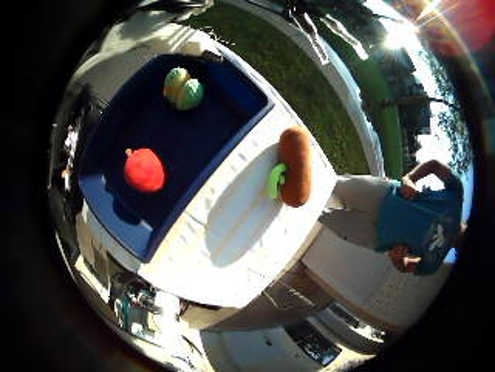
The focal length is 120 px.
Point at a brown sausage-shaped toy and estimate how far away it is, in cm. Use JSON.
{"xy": [294, 146], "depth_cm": 25.5}
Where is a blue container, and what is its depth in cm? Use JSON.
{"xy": [194, 140], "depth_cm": 22.6}
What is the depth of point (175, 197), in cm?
21.7
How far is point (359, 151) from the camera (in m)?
1.93
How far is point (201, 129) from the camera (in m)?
0.23
